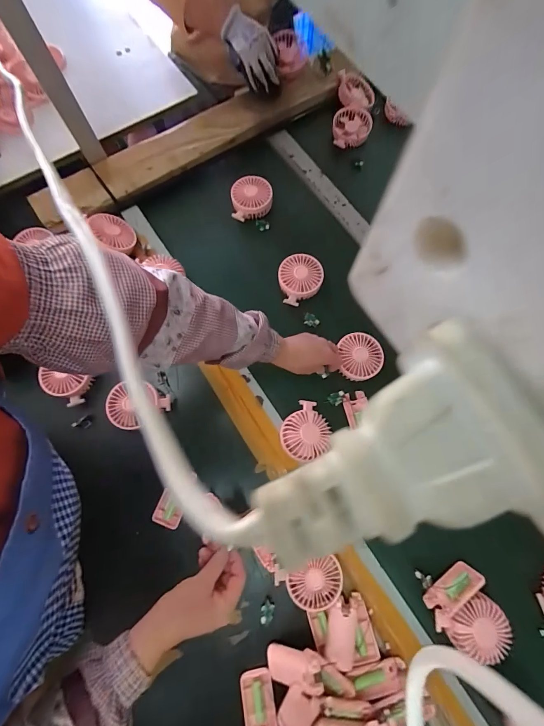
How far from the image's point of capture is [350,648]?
0.504 meters

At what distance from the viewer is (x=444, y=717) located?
0.489 meters

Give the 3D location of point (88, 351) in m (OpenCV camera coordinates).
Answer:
(-0.159, -0.010, 0.281)

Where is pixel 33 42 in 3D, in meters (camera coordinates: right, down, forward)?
(-0.379, -0.508, 0.513)

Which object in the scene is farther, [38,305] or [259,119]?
[259,119]

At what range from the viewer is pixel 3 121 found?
0.733m

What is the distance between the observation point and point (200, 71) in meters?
1.050

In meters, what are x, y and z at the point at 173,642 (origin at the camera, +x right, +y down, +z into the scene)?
(-0.106, 0.301, 0.348)

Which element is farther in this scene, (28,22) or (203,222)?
(203,222)

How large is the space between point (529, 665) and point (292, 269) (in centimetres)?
77.7

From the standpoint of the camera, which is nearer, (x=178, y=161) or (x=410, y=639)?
(x=410, y=639)

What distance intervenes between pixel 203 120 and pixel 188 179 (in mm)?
130

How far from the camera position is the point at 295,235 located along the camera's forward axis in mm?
735

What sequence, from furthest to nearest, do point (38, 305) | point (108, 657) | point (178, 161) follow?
point (178, 161) → point (108, 657) → point (38, 305)

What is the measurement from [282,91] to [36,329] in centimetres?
83.9

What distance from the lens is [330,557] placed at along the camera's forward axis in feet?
1.712

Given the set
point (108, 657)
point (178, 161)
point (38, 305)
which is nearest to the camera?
point (38, 305)

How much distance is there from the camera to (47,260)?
251mm

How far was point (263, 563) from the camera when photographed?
21.14 inches

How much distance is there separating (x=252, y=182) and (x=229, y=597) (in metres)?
0.703

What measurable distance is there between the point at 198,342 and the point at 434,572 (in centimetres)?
54.0

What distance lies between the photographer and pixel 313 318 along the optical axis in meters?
0.666

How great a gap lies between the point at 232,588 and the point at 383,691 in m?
0.340
